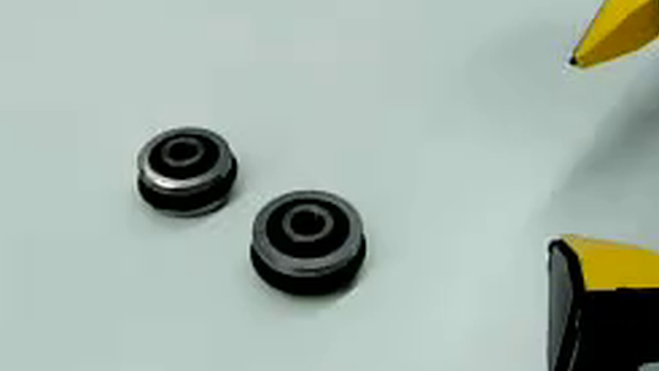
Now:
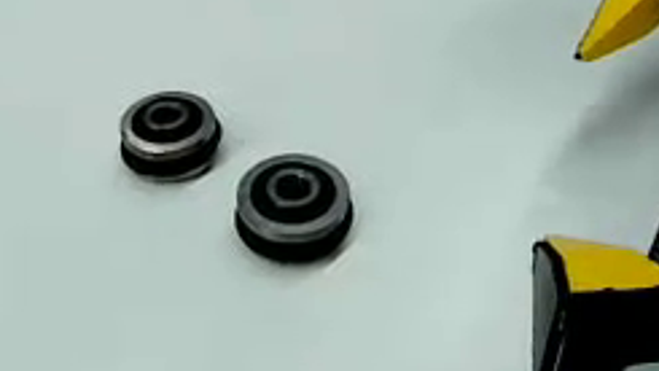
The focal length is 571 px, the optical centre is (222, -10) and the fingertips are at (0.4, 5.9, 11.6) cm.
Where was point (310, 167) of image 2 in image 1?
[324, 203]
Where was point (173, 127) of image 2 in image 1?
[189, 163]
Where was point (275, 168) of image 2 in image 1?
[290, 204]
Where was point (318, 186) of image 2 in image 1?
[332, 222]
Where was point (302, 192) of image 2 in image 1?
[317, 227]
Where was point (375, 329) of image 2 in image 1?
[386, 357]
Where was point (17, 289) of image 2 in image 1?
[29, 315]
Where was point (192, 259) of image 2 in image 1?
[204, 289]
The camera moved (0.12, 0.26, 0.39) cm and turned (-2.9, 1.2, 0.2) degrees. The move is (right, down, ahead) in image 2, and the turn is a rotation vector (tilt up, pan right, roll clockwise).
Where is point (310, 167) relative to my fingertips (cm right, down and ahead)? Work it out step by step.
Same point in image 1: (324, 203)
Lens distortion: too large to triangulate
Depth by eye ≈ 21.1 cm
Right of the camera ≈ 3.4 cm
Down from the camera ≈ 6.8 cm
From the fingertips = (right, down, depth) − fingertips = (3.4, 6.8, 21.1) − (0.4, 5.9, 11.6) = (3.0, 0.9, 9.5) cm
Between the fingers? no
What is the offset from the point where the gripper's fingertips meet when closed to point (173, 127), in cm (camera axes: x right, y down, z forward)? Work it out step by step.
Same point in image 1: (189, 163)
Lens distortion: small
Without the rotation = (189, 163) rotated by (2.9, -1.2, -0.2) degrees = (178, 132)
Disparity in x = 178 − 173 = 5 px, too small to triangulate
Depth by eye ≈ 23.4 cm
Right of the camera = (x − centre x) × depth ÷ focal length = (173 − 222) × 23.4 ÷ 571 = -2.0 cm
Down from the camera = (y − centre y) × depth ÷ focal length = (127 − (-10)) × 23.4 ÷ 571 = 5.6 cm
From the fingertips = (right, down, depth) − fingertips = (-2.0, 5.6, 23.4) − (0.4, 5.9, 11.6) = (-2.4, -0.3, 11.8) cm
Between the fingers? no
